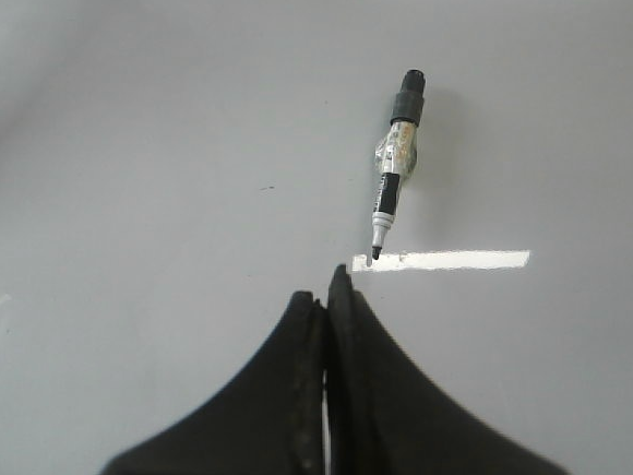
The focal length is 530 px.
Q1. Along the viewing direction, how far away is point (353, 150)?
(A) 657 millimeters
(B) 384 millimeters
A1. (B)

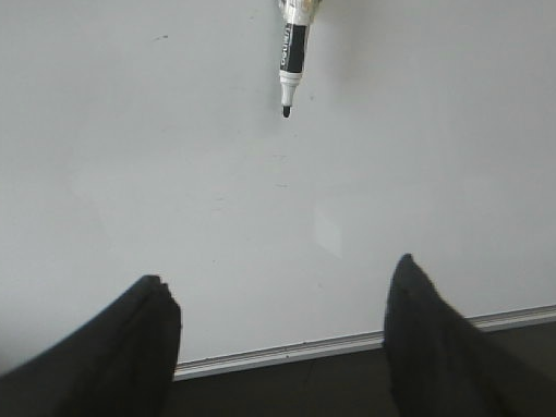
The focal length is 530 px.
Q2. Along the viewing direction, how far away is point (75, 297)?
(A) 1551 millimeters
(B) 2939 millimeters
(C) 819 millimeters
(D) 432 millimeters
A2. (D)

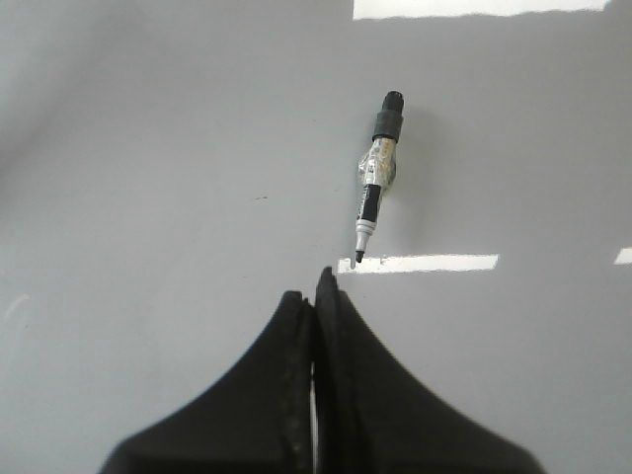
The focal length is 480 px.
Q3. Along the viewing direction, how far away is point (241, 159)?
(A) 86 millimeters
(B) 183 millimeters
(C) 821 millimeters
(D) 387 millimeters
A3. (D)

